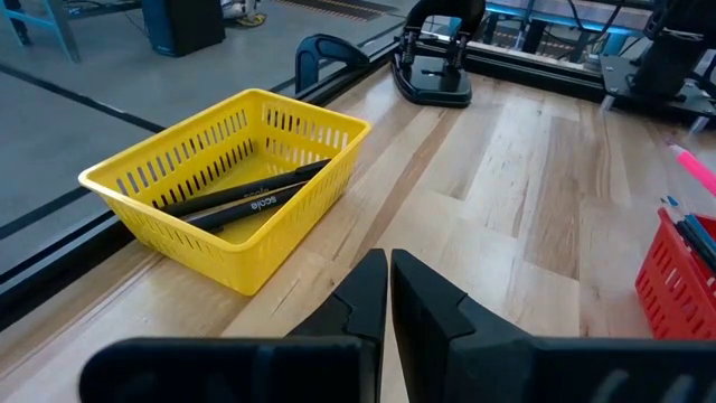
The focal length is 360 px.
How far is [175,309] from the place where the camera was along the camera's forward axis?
199 mm

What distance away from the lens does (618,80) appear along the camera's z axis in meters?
0.507

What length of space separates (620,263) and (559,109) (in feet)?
0.917

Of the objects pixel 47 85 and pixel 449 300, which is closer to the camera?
pixel 449 300

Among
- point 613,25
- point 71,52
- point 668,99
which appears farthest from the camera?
point 71,52

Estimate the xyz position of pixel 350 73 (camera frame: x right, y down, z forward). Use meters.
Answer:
(-0.012, -0.167, 0.461)

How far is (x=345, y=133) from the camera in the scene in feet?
0.907

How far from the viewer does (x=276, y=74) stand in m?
2.715

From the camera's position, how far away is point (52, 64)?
250.8cm

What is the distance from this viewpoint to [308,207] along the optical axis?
0.736 feet

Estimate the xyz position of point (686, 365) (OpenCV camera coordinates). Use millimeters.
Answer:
(32, 16, 36)

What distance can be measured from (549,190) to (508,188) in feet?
0.127

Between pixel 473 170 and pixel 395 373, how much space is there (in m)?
0.214

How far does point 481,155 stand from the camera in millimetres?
362

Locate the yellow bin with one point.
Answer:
(225, 180)

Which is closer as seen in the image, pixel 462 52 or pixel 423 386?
pixel 423 386

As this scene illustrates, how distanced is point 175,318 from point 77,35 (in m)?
3.884

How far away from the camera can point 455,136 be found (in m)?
0.388
